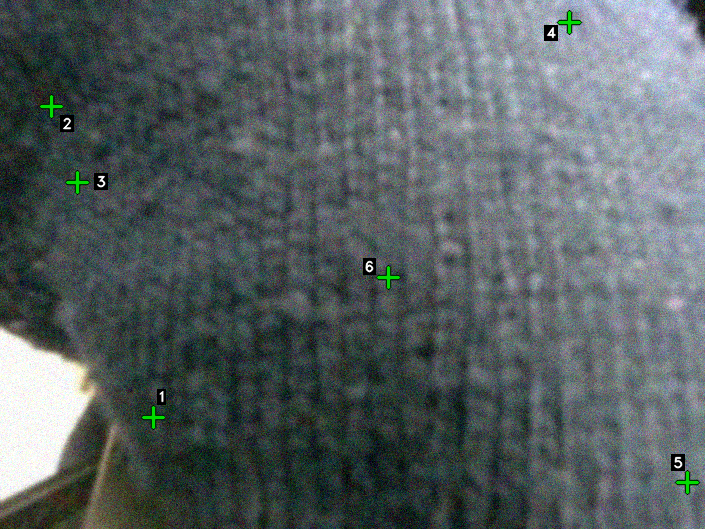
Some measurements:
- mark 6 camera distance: 5.2 centimeters.
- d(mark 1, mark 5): 5.2 centimeters.
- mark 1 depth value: 5.9 centimeters.
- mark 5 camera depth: 5.1 centimeters.
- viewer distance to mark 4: 5.6 centimeters.
